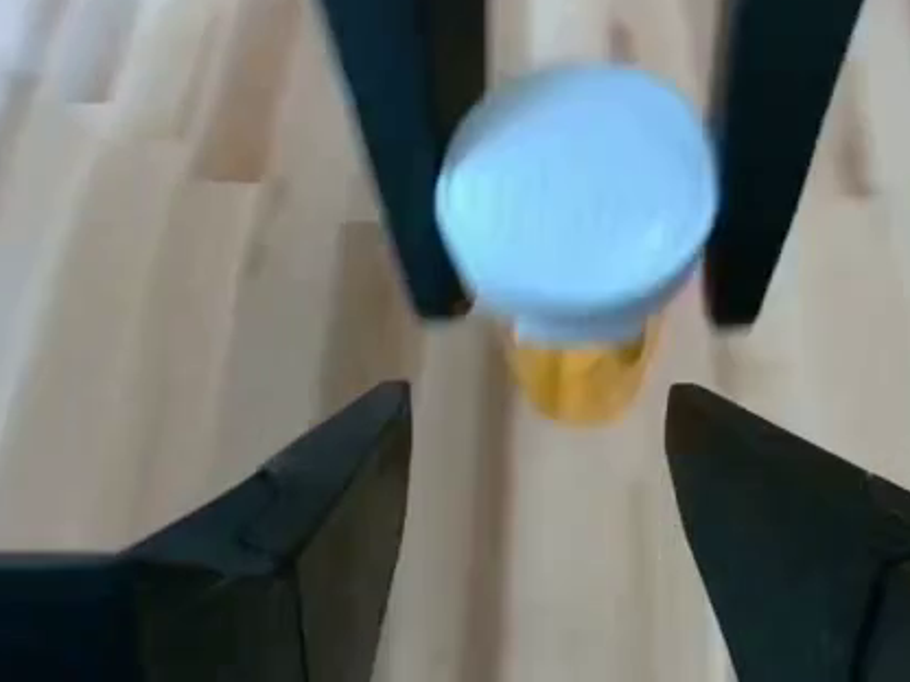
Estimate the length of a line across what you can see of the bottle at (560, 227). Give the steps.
Real span ≈ 2.9 cm
Edges: (440, 172), (680, 283)
Apparent span = sqrt((680 - 440)^2 + (283 - 172)^2) = 264 px
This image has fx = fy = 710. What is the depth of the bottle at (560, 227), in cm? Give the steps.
Distance from the camera = focal length * real span / apparent span = 710 * 2.9 / 264 = 7.8 cm
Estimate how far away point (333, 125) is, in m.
0.368
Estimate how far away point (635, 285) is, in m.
0.073
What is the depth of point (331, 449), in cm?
8.0
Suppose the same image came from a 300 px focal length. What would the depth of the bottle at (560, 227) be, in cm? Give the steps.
Distance from the camera = focal length * real span / apparent span = 300 * 2.9 / 264 = 3.3 cm
